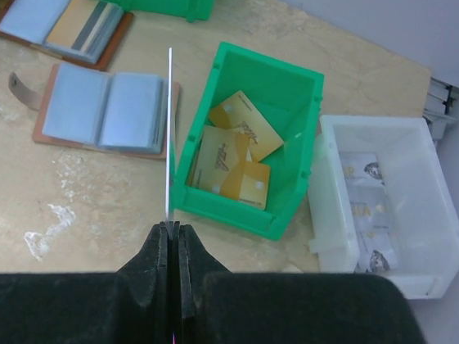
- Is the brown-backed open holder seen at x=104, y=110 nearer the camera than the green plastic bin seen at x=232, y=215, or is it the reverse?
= green plastic bin
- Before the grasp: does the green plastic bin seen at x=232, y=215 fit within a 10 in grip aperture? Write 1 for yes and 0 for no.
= 1
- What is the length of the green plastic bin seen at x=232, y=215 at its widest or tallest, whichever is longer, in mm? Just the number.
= 185
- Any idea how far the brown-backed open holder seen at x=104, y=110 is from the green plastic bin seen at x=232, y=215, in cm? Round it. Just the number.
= 19
